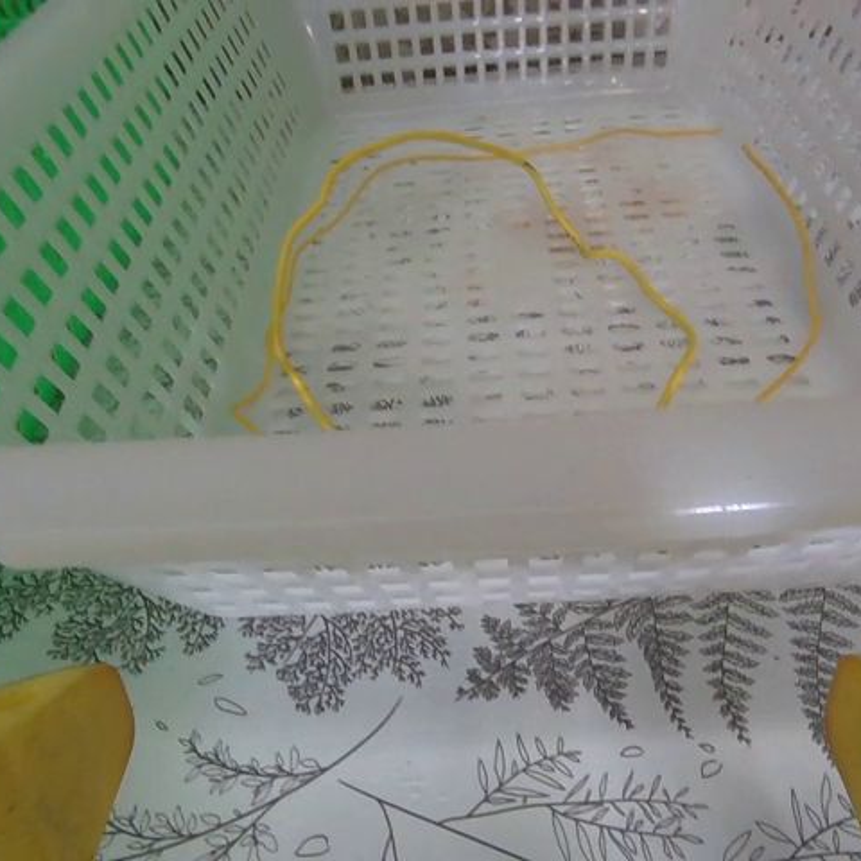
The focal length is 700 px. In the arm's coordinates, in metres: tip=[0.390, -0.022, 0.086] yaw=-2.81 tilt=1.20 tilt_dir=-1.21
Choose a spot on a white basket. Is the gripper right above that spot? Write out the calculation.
White basket: at (99, 196)
Going straight down, the gripper lands at: (503, 836)
Error right in the image: about -0.099 m
Error up in the image: about 0.138 m
Image right, in the arm's axes = (cos(yaw), sin(yaw)) = (cos(-2.81), sin(-2.81)) = (-0.946, -0.326)
Image up, in the arm's axes = (-sin(yaw), cos(yaw)) = (0.326, -0.946)
Move = error right * image right + error up * image up = -0.099 * (-0.946, -0.326) + 0.138 * (0.326, -0.946) = (0.139, -0.098) m
New position = tip + move = (0.390, -0.022) + (0.139, -0.098) = (0.529, -0.120) m
Length of the move = sqrt(0.139^2 + (-0.098)^2) = 0.170 m
Lined up (within 0.02 m)? 0.170 >= 0.02, so no
